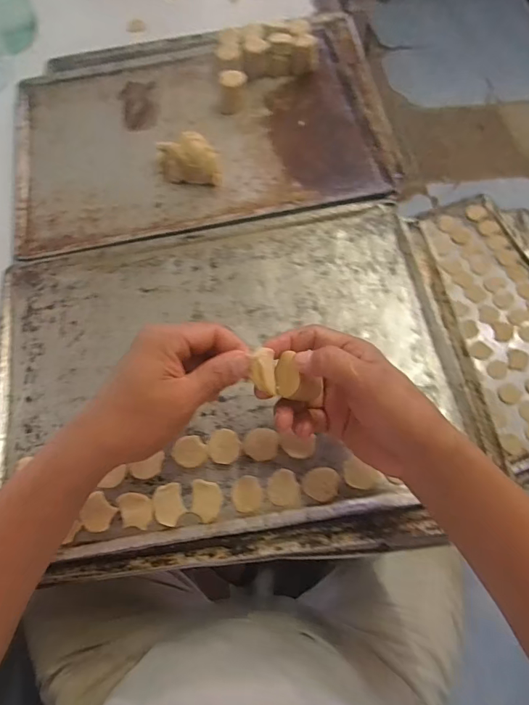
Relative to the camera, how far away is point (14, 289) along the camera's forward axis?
0.472 m

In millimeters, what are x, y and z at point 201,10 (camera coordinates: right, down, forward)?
(-107, -553, 750)

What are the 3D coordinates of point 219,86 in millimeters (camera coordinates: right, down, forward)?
(-64, -360, 621)

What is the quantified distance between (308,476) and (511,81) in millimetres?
2058

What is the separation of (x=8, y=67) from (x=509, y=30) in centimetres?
209.7

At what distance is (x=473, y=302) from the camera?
2.464 feet

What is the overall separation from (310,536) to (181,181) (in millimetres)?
436

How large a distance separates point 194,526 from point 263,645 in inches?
5.80

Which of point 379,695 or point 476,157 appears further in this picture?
point 476,157

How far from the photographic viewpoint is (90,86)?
2.143 feet

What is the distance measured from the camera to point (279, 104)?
0.619m

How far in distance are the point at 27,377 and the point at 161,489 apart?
7.37 inches

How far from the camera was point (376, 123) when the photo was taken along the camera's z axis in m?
0.603

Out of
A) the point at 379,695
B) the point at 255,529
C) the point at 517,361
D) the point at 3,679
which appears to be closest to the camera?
the point at 255,529

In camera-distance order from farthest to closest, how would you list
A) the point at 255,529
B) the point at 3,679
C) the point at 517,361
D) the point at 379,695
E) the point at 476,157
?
the point at 476,157, the point at 517,361, the point at 3,679, the point at 379,695, the point at 255,529

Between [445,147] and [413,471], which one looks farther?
[445,147]

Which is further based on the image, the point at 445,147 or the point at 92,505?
the point at 445,147

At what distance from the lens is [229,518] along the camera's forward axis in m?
0.366

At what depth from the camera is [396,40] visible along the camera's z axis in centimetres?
208.4

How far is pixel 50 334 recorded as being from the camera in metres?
0.453

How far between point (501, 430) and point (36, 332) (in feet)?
2.105

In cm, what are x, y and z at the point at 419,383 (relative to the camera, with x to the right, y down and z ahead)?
(14.9, 3.2, 43.1)

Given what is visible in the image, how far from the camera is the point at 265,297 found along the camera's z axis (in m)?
0.474
